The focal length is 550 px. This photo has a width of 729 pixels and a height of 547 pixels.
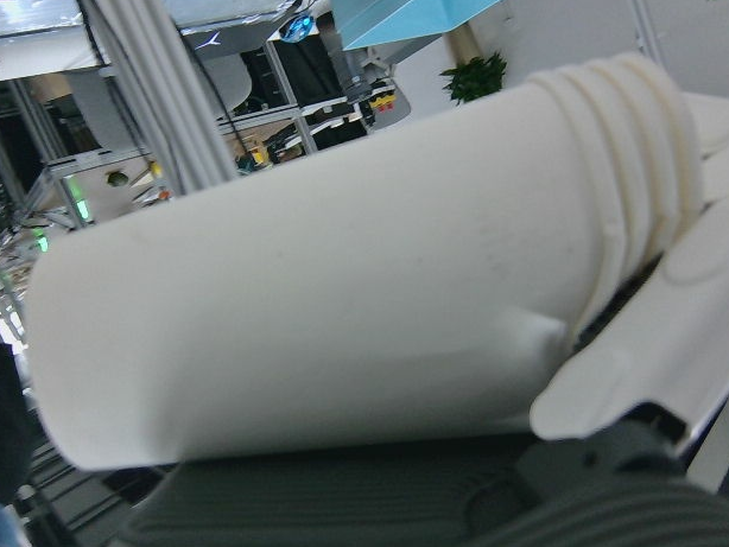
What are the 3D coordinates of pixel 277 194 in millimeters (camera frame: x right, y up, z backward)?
(-17, 15, -107)

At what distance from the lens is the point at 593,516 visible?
0.227 feet

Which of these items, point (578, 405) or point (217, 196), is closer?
point (578, 405)

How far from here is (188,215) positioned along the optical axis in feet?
0.364

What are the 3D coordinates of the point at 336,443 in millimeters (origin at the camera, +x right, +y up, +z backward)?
(-6, -34, -111)

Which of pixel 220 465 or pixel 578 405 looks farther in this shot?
pixel 220 465

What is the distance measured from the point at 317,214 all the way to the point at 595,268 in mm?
52

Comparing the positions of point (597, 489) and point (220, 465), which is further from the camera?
point (220, 465)

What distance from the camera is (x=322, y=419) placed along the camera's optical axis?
0.351ft

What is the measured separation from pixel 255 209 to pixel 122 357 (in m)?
0.040

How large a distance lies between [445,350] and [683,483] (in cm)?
4.2

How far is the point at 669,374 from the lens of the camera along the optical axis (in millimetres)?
88

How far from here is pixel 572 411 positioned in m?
0.087

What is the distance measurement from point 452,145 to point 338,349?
4.3 centimetres

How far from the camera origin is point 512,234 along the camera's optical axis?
0.098 metres

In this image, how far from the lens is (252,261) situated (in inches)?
4.07

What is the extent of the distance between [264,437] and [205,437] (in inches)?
0.48

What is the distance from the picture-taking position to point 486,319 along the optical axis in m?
0.099

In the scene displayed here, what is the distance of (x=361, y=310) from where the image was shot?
10.0 centimetres

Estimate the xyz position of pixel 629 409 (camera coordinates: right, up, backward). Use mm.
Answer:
(42, -22, -86)

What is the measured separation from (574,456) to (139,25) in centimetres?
62.4
